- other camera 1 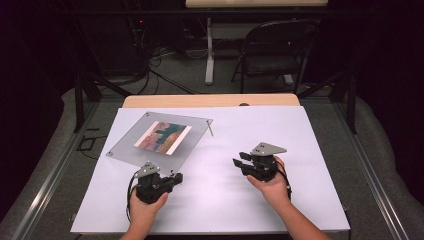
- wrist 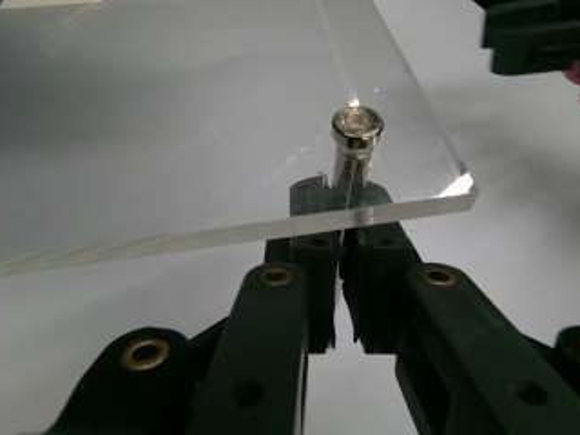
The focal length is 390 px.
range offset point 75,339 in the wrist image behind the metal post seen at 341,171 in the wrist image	4.6 centimeters
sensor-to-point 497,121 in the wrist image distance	32.6 centimeters
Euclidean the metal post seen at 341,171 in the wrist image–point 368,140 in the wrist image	1.0 centimeters
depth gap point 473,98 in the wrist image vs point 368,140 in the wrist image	25.2 centimeters
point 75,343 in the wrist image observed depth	13.6 centimeters
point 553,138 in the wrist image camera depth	34.2 centimeters
